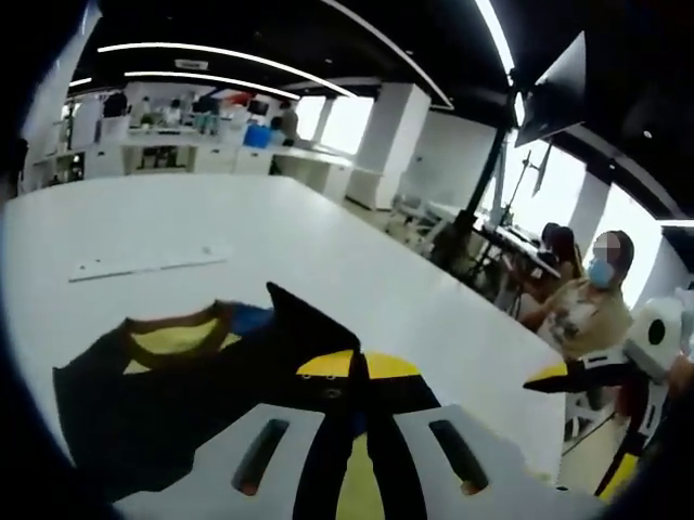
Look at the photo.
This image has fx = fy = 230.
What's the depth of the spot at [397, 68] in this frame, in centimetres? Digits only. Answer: 305
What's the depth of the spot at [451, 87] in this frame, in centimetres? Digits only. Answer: 309
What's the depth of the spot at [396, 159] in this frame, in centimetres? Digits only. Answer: 396
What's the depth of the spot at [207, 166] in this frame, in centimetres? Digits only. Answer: 165
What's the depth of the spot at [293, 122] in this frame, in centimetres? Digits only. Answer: 355
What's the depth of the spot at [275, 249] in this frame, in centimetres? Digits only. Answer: 39
